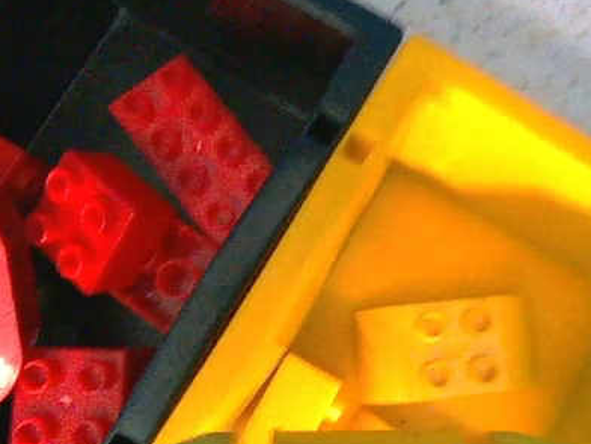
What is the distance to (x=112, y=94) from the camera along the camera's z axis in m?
0.233

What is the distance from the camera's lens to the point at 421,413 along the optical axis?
0.203m

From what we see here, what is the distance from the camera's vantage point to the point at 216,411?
0.136 metres

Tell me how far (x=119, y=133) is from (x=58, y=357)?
3.54 inches

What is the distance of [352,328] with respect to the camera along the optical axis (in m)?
0.208

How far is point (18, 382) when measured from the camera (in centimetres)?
17.4

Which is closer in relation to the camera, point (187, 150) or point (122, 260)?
point (122, 260)

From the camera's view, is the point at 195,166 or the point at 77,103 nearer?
the point at 195,166

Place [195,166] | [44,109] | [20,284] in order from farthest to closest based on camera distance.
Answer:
[44,109], [195,166], [20,284]

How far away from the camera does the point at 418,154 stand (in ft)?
0.638

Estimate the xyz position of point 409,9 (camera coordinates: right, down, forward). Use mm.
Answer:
(46, -85, 238)

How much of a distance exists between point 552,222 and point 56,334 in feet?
0.572

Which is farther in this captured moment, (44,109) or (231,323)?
(44,109)

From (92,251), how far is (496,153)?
120 millimetres

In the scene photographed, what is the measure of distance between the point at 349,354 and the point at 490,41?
0.446 ft

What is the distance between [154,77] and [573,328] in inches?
6.89

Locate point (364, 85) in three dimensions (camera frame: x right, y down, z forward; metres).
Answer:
(0.017, -0.034, 0.149)

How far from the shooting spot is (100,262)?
17.9 cm

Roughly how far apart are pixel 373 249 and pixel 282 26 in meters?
0.086

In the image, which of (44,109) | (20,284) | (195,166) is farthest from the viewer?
(44,109)

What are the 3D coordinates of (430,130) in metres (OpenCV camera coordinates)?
(0.040, -0.027, 0.172)

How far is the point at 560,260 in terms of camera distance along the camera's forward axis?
0.203m

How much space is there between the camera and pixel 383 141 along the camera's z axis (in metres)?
0.146
